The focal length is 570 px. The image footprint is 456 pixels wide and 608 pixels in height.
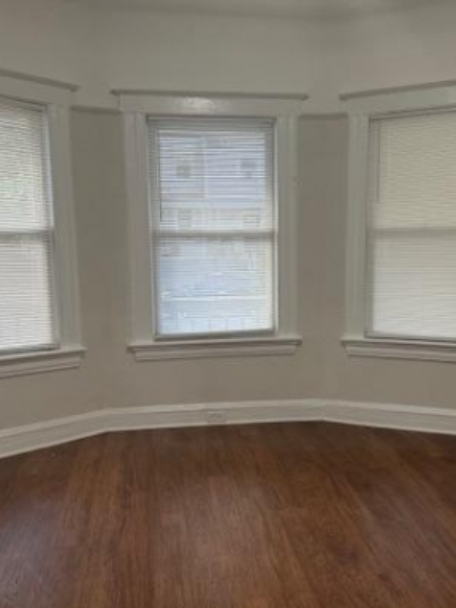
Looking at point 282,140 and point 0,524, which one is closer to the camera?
point 0,524

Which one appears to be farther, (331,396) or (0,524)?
(331,396)

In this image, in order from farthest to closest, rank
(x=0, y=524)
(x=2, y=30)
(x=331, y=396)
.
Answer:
(x=331, y=396) → (x=2, y=30) → (x=0, y=524)

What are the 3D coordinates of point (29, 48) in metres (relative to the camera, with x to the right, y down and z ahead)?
(-1.18, -1.53, 3.57)

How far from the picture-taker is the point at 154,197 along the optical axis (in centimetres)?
389

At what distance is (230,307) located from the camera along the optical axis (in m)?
4.02

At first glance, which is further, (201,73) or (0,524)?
(201,73)

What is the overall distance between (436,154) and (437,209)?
1.18 feet

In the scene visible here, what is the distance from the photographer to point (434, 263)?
12.1ft

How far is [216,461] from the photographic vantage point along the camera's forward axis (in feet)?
11.3

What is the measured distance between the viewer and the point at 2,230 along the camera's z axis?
3599 millimetres

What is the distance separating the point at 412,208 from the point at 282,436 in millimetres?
1773

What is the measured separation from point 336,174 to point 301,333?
1.14m

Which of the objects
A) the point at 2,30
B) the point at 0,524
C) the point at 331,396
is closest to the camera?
the point at 0,524

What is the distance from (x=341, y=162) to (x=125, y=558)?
2795mm

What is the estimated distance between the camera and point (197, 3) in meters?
3.58

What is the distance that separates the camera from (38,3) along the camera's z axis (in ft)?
11.7

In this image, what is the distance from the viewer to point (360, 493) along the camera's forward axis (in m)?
2.94

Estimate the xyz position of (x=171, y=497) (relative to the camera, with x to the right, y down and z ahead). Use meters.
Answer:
(-0.29, 1.02, 2.98)

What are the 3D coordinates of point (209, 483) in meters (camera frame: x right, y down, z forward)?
(-0.10, 1.00, 3.13)

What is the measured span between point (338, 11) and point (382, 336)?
2.16 metres

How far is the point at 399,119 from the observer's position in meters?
3.71

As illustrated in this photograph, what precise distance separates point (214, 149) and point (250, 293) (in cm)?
102
